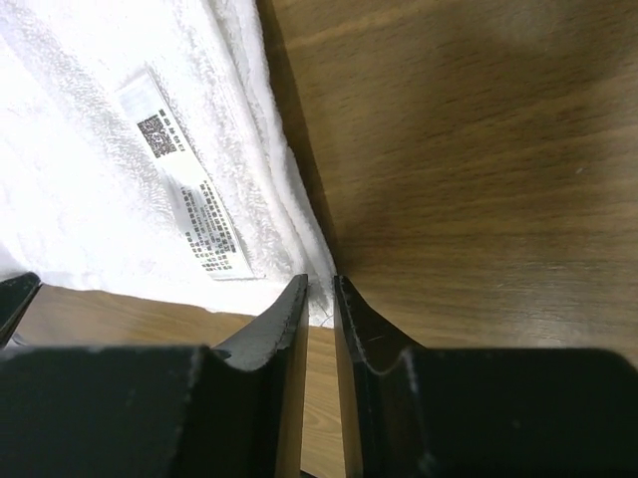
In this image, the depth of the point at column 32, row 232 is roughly 32 centimetres.
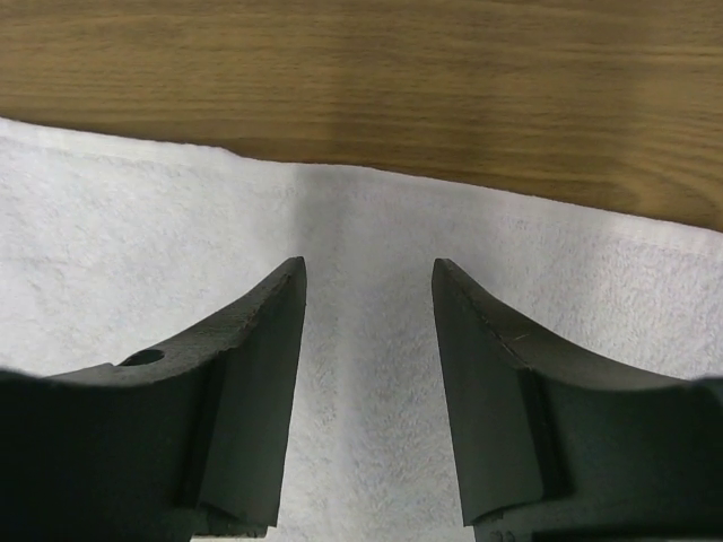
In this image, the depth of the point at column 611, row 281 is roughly 15 centimetres.
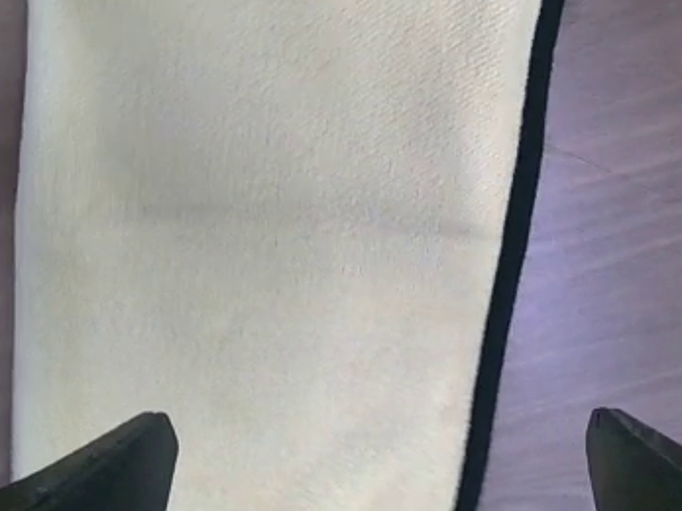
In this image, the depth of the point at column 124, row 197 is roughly 24 centimetres.
